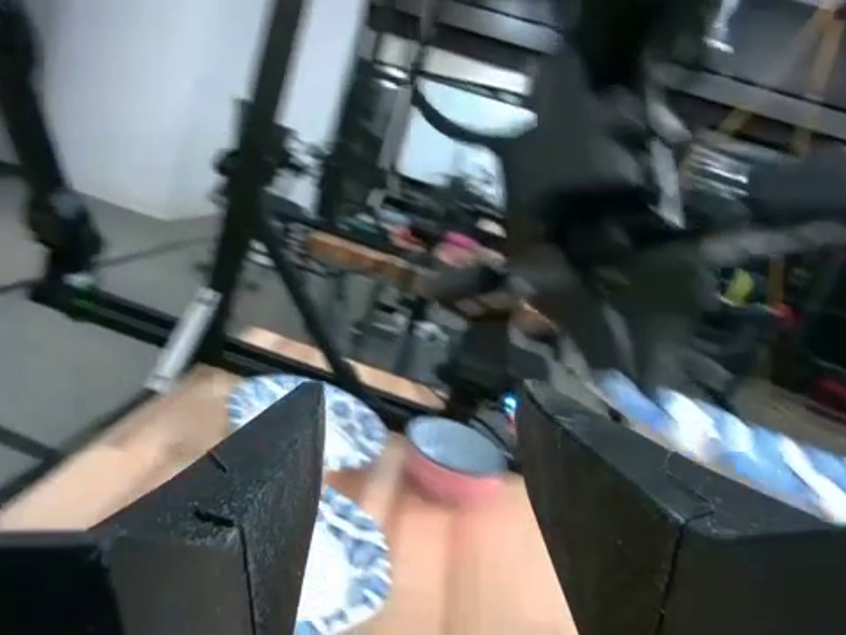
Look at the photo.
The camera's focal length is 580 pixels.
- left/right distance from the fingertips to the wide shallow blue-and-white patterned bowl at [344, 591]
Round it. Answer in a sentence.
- The side offset from the fingertips to the wide shallow blue-and-white patterned bowl at [344, 591] works out to 5 cm to the left.
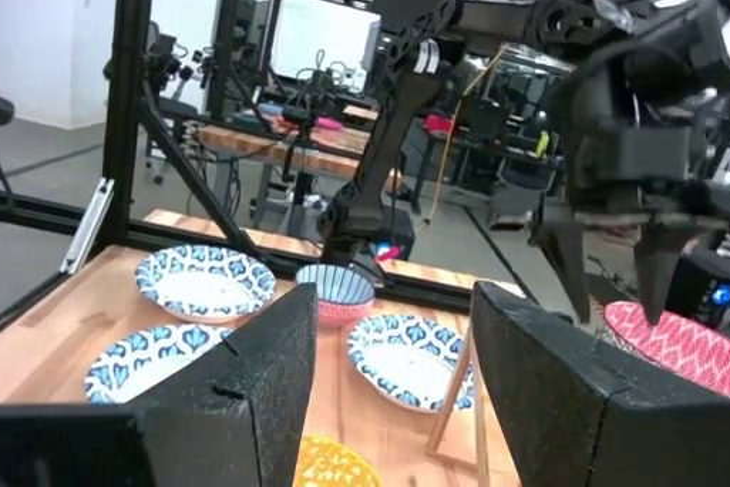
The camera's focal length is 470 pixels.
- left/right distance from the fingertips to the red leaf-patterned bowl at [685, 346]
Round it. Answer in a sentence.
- The side offset from the fingertips to the red leaf-patterned bowl at [685, 346] works out to 24 cm to the right.
